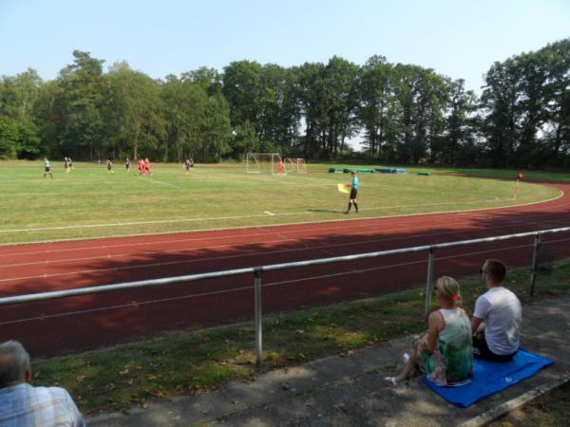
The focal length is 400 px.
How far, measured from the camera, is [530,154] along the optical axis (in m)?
65.1

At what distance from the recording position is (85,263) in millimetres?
10000

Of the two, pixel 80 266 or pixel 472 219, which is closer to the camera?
pixel 80 266

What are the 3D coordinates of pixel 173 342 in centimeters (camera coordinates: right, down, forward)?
(-154, 177, 552)

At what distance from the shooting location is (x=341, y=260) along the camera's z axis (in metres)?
4.81

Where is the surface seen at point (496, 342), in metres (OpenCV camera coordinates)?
(2.33, 1.42, 4.41)

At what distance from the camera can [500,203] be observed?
2322cm

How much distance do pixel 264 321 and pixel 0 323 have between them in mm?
4284

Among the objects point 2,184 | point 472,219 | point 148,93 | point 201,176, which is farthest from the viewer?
point 148,93

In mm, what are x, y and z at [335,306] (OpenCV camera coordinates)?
(879, 1618, 6934)

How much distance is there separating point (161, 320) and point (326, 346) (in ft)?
9.81

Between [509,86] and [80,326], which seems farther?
[509,86]

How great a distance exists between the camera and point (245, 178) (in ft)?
129

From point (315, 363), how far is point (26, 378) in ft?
9.93

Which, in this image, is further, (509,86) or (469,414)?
(509,86)

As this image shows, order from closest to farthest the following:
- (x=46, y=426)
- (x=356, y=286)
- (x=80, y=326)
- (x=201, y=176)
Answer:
(x=46, y=426) → (x=80, y=326) → (x=356, y=286) → (x=201, y=176)

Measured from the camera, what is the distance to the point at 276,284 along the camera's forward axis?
8.43 meters

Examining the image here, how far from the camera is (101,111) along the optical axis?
77.6 metres

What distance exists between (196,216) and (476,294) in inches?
476

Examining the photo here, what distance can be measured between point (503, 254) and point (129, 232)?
11516 mm

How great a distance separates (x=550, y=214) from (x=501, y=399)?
61.8ft

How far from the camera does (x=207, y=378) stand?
14.2 ft

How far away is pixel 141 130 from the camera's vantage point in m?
77.3
